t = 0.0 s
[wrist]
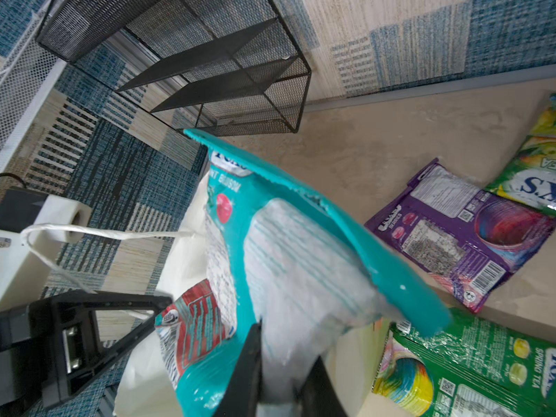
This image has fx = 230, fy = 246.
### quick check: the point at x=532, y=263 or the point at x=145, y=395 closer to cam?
point at x=145, y=395

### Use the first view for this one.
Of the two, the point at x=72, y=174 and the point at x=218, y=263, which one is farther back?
point at x=72, y=174

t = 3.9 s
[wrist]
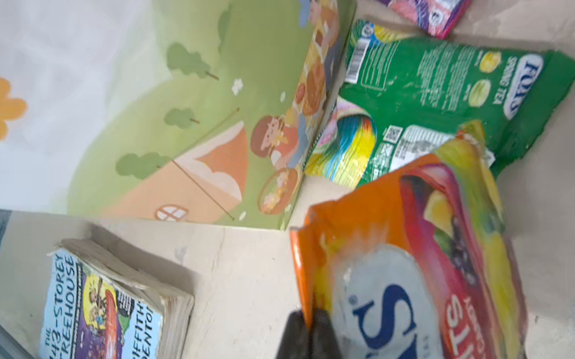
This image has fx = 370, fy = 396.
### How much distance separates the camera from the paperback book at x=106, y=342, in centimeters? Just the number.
40.5

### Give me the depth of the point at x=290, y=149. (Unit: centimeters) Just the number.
28.7

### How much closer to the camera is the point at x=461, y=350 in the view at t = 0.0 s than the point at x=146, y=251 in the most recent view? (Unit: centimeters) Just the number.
17.5

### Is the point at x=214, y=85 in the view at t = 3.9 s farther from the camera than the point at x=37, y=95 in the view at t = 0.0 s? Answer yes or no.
No

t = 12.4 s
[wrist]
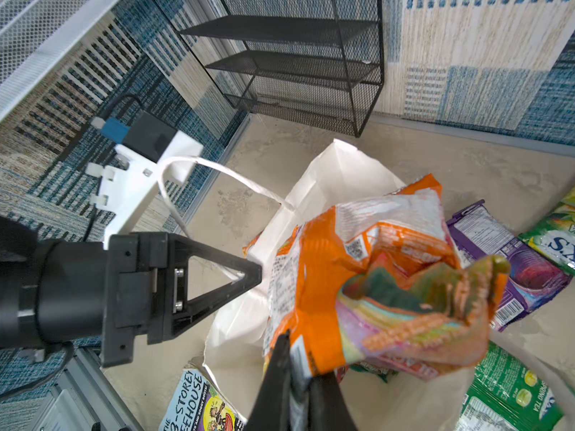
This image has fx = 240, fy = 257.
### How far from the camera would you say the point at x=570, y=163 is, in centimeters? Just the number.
36.6

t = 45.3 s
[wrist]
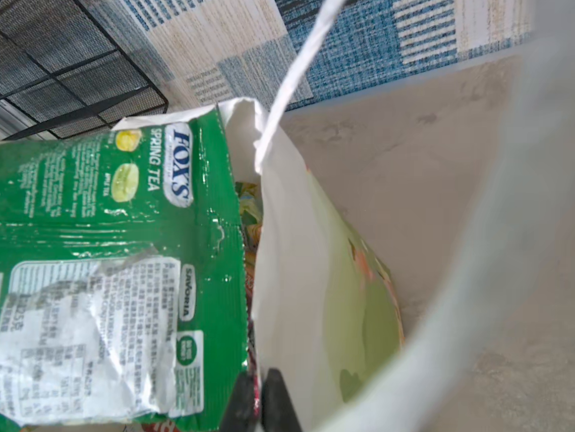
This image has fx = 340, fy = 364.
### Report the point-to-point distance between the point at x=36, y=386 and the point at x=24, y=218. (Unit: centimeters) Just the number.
5.7

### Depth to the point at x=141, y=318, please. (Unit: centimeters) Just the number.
12.0

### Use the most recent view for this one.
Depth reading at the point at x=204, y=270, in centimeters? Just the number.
12.8

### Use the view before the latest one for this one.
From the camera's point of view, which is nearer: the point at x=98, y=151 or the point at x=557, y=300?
point at x=557, y=300

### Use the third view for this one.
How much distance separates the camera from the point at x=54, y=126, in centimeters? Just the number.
42.8

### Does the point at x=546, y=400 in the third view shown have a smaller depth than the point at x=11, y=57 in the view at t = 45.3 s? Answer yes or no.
Yes

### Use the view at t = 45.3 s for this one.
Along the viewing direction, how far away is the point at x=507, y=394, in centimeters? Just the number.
28.3

